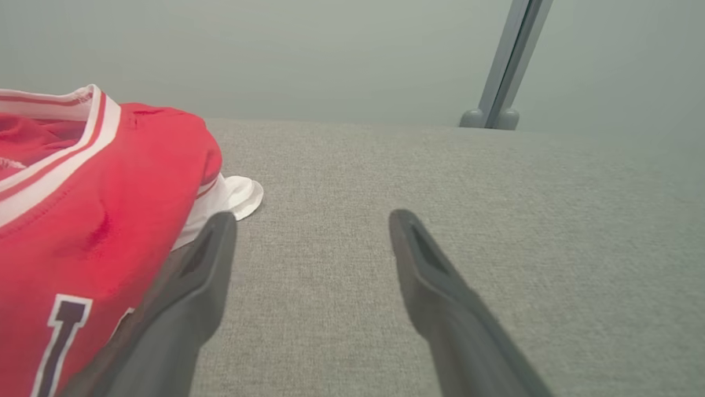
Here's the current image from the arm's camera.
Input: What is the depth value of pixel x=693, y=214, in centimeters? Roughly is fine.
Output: 30 cm
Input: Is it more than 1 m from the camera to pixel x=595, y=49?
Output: no
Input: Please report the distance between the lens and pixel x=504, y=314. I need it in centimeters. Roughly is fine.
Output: 21 cm
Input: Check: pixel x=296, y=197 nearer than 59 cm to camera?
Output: yes
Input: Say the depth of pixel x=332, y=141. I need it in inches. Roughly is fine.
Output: 14 in
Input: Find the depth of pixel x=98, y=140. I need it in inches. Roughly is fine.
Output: 8 in
